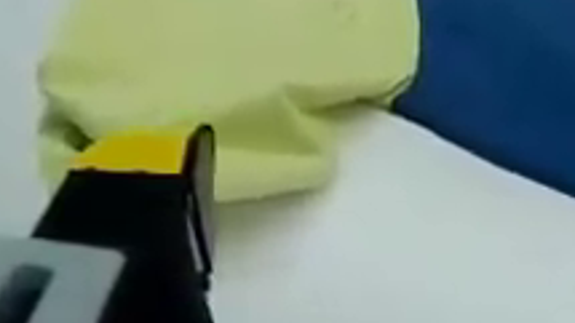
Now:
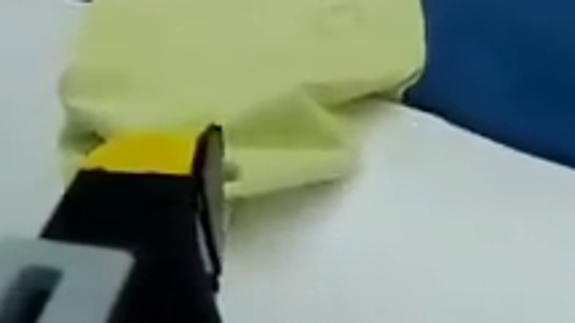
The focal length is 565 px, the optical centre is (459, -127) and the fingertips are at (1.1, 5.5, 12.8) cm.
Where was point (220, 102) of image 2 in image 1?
[207, 98]
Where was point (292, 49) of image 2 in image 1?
[283, 45]
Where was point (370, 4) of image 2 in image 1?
[364, 0]
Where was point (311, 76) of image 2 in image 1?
[298, 76]
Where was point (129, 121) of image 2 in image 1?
[113, 113]
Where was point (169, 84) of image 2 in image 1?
[157, 74]
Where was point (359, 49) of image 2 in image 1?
[351, 49]
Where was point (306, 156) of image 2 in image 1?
[283, 161]
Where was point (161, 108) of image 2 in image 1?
[147, 100]
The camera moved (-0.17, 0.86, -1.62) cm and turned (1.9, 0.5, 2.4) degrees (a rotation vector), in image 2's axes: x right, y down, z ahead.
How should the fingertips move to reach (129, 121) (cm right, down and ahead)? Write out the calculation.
Same point in image 1: (113, 113)
Lens distortion: too large to triangulate
Depth ~ 25.0 cm
Right of the camera ~ -18.1 cm
Down from the camera ~ 13.6 cm
From the fingertips = (right, down, depth) - fingertips = (-18.1, 13.6, 25.0) - (1.1, 5.5, 12.8) = (-19.2, 8.1, 12.2) cm
Between the fingers? no
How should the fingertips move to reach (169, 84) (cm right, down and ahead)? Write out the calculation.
Same point in image 1: (157, 74)
Lens distortion: too large to triangulate
Depth ~ 29.3 cm
Right of the camera ~ -17.6 cm
Down from the camera ~ 12.8 cm
From the fingertips = (right, down, depth) - fingertips = (-17.6, 12.8, 29.3) - (1.1, 5.5, 12.8) = (-18.7, 7.3, 16.5) cm
Between the fingers? no
